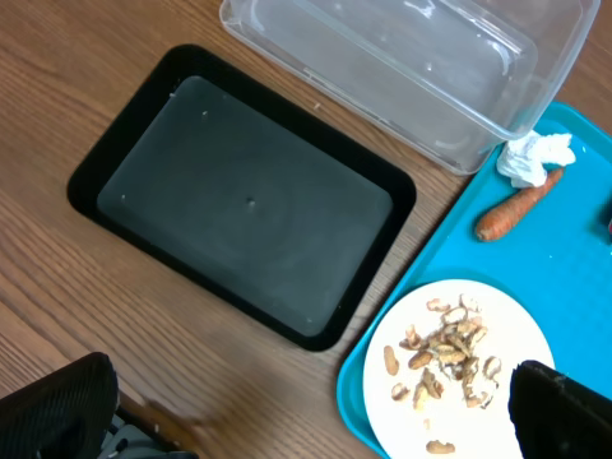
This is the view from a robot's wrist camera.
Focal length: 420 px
What distance is pixel [284, 46] from the camera at? Report lengths in centimetres. Leave out the unit. Answer: 42.6
How far back from the lens is pixel [333, 249]? Report lengths in centimetres. Leave out the unit. Answer: 40.1
please estimate depth for pixel [180, 379]
Report lengths in centimetres. Leave out the unit. Answer: 36.8
What's the camera's distance to pixel [182, 194]? Report lengths in centimetres. Leave out the unit. Answer: 39.5
